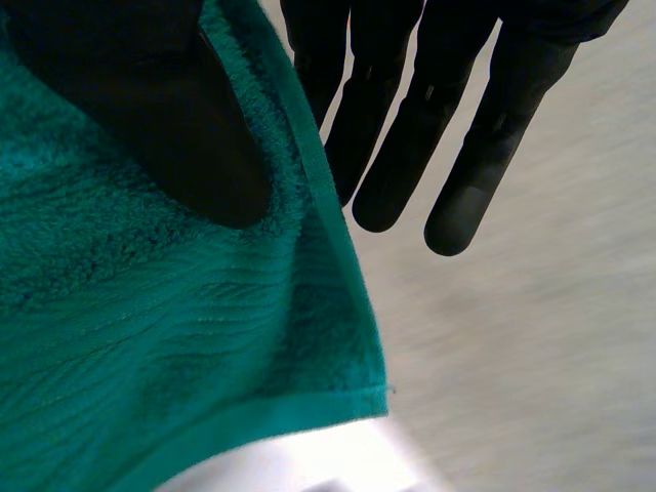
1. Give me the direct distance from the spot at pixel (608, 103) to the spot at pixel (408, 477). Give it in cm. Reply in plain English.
Measured in 3D, the distance from the spot at pixel (608, 103) to the spot at pixel (408, 477) is 48 centimeters.
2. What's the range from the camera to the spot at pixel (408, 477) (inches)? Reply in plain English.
The spot at pixel (408, 477) is at a depth of 19 inches.
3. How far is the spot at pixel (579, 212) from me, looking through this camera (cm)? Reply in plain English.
From the viewpoint of this photo, the spot at pixel (579, 212) is 43 centimeters away.
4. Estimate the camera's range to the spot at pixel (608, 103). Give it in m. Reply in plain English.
Measured from the camera, the spot at pixel (608, 103) is 0.42 meters away.
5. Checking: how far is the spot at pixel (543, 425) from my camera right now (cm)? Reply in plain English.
From the viewpoint of this photo, the spot at pixel (543, 425) is 45 centimeters away.
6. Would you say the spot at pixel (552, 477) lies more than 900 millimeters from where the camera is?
nope
